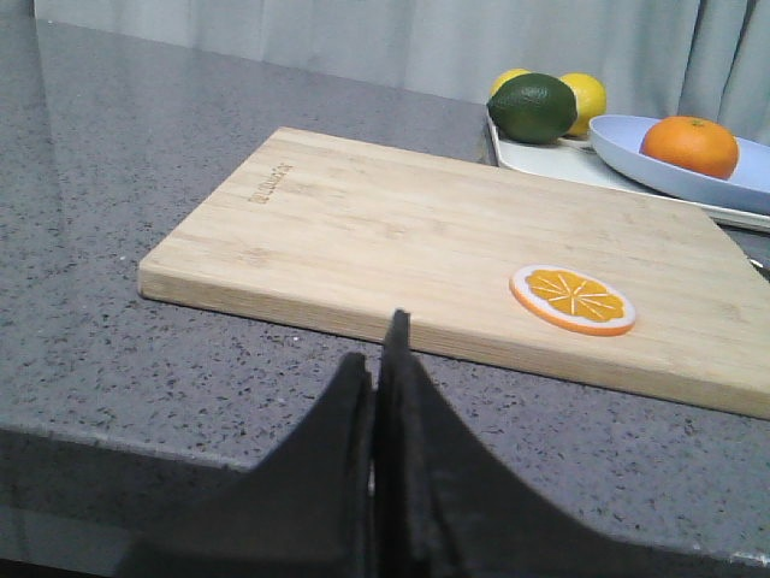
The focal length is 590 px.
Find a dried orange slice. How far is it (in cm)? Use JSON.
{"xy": [562, 295], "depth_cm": 27.8}
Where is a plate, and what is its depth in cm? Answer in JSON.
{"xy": [619, 155], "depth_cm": 51.1}
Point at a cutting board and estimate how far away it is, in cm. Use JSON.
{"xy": [327, 234], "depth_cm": 30.5}
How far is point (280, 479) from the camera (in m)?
0.072
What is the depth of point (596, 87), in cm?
63.0
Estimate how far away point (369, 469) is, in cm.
10.3
